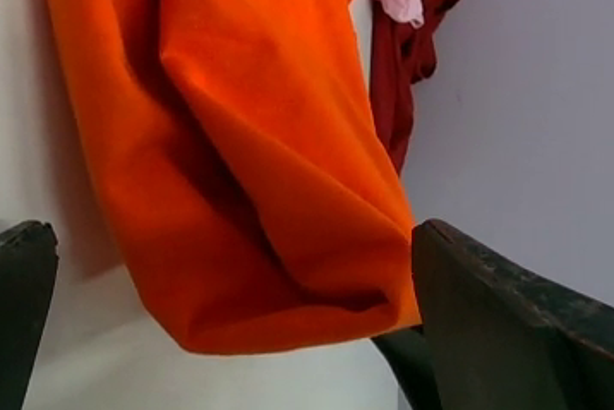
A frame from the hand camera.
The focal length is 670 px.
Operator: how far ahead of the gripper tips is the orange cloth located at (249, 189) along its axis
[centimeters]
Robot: roughly 1.6 centimeters
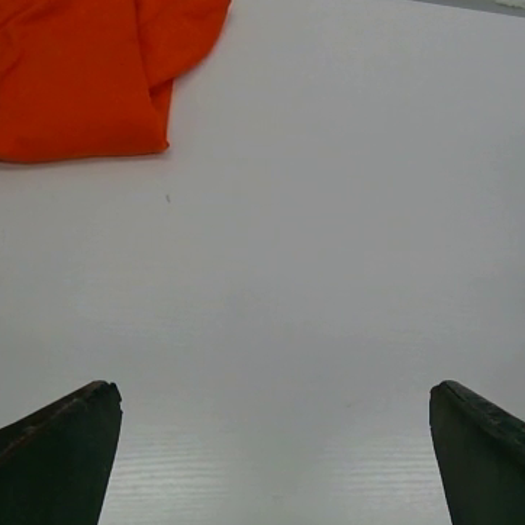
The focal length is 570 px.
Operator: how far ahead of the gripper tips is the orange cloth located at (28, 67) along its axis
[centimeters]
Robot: roughly 32.6 centimeters
